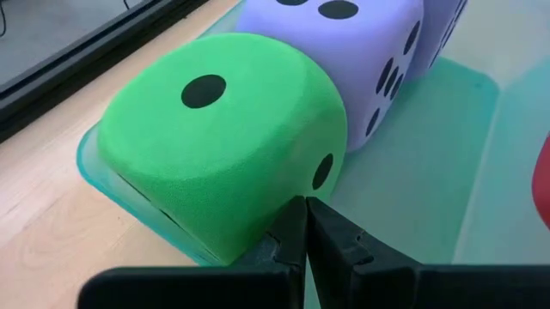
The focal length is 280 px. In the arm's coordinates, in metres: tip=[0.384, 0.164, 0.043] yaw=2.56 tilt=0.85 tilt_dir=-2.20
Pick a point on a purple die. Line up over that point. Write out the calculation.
Purple die: at (349, 59)
Where the gripper would land: (291, 233)
Gap right in the picture ≈ 0.020 m
Gap up in the picture ≈ 0.059 m
Picture right, in the arm's axes = (cos(yaw), sin(yaw)) = (cos(2.56), sin(2.56)) = (-0.836, 0.549)
Picture up, in the arm's axes = (-sin(yaw), cos(yaw)) = (-0.549, -0.836)
Move = gap right · picture right + gap up · picture up = 0.020 · (-0.836, 0.549) + 0.059 · (-0.549, -0.836) = (-0.049, -0.038) m
Goal = tip + move = (0.384, 0.164) + (-0.049, -0.038) = (0.335, 0.126) m
Length of the move = √((-0.049)² + (-0.038)²) = 0.062 m
Lined up to begin with (within 0.02 m)? 0.062 ≥ 0.02, so no
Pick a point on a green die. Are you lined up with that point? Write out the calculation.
Green die: at (225, 136)
Where the gripper would land: (291, 233)
Gap right in the picture ≈ -0.028 m
Gap up in the picture ≈ 0.013 m
Picture right, in the arm's axes = (cos(yaw), sin(yaw)) = (cos(2.56), sin(2.56)) = (-0.836, 0.549)
Picture up, in the arm's axes = (-sin(yaw), cos(yaw)) = (-0.549, -0.836)
Move = gap right · picture right + gap up · picture up = -0.028 · (-0.836, 0.549) + 0.013 · (-0.549, -0.836) = (0.016, -0.026) m
Goal = tip + move = (0.384, 0.164) + (0.016, -0.026) = (0.400, 0.138) m
Length of the move = √(0.016² + (-0.026)²) = 0.031 m
Lined up (within 0.02 m)? 0.031 ≥ 0.02, so no
